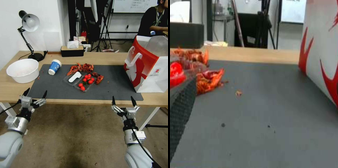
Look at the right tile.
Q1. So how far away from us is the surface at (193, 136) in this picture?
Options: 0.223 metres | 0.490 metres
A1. 0.223 metres

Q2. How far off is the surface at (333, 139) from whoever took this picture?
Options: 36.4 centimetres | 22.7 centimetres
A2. 22.7 centimetres

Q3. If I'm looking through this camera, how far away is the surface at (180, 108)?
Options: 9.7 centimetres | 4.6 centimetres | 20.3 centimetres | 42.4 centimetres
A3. 9.7 centimetres

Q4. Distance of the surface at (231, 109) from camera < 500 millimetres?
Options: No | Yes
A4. Yes

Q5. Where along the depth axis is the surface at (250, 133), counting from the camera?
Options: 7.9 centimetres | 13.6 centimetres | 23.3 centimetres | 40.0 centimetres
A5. 23.3 centimetres

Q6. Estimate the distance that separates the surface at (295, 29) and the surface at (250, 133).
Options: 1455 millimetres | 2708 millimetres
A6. 2708 millimetres

